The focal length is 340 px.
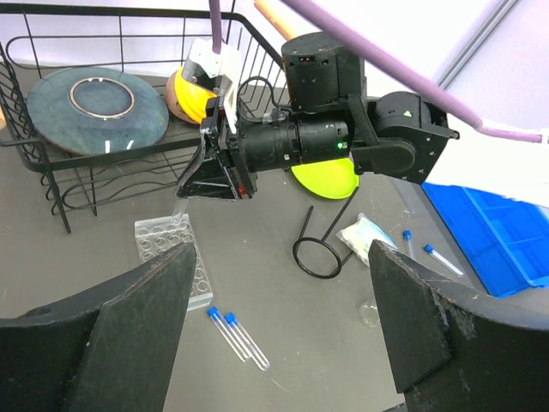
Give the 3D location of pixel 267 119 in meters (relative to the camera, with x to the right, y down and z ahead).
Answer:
(-0.012, -0.087, 0.336)

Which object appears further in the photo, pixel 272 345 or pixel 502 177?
pixel 272 345

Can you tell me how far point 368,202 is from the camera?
0.692 meters

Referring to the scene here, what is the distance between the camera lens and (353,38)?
0.153m

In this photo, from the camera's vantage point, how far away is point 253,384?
423 millimetres

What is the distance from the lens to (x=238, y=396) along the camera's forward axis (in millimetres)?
409

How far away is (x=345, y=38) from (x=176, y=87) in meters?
0.509

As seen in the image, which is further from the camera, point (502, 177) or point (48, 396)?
point (502, 177)

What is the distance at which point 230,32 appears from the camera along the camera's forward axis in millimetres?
688

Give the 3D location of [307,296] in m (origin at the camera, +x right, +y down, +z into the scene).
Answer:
(0.044, 0.140, 0.521)

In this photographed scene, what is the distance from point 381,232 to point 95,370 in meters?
0.582

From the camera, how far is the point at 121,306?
0.272ft

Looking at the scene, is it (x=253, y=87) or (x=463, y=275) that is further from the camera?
(x=253, y=87)

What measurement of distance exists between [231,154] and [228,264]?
234mm

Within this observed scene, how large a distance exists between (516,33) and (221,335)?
1.009 m

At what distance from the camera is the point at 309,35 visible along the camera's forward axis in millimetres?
296

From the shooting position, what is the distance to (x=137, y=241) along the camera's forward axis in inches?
18.94

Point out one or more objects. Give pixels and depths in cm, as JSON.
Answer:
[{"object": "black tripod stand", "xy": [317, 251], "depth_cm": 57.8}]
